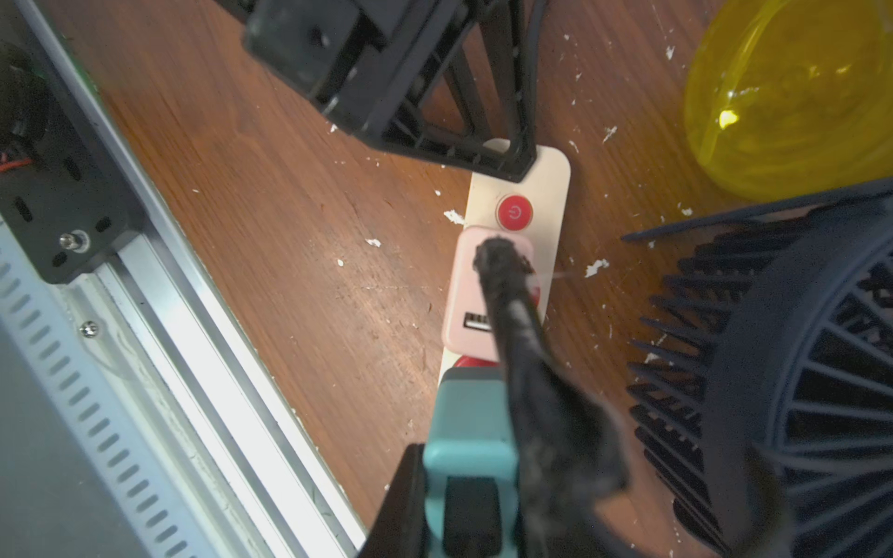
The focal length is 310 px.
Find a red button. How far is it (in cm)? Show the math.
Pixel: (515, 213)
Endpoints: (496, 213), (533, 213)
Span in the image = 533 - 496 = 37 px
True span ≈ 1.9 cm
Depth = focal length × true span / span in the image = 310 × 1.9 / 37 = 15.9 cm
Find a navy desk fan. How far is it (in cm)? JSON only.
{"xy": [797, 386], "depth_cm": 7.1}
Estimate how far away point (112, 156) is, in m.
0.195
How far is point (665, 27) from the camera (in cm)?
15.8
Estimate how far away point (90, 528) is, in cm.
20.5
